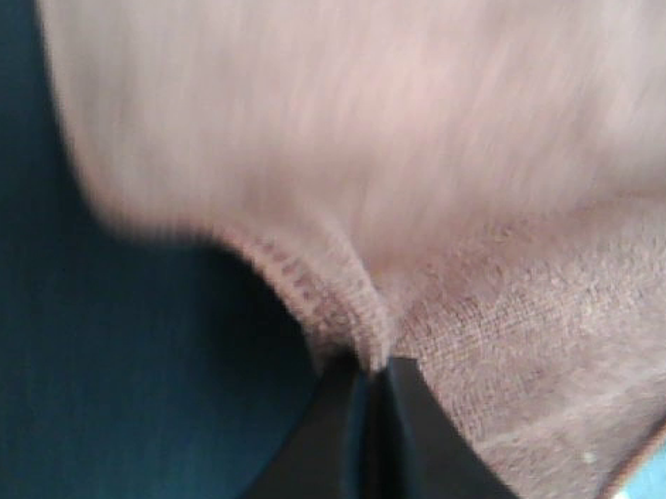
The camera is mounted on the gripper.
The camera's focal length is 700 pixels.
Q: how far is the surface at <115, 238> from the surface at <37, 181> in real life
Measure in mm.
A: 20
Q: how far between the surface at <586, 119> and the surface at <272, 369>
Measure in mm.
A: 137
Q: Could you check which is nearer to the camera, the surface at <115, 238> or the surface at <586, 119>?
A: surface at <115, 238>
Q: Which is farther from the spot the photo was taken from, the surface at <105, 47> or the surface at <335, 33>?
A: surface at <335, 33>
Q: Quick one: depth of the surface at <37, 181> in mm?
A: 153
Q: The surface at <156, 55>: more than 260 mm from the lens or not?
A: No
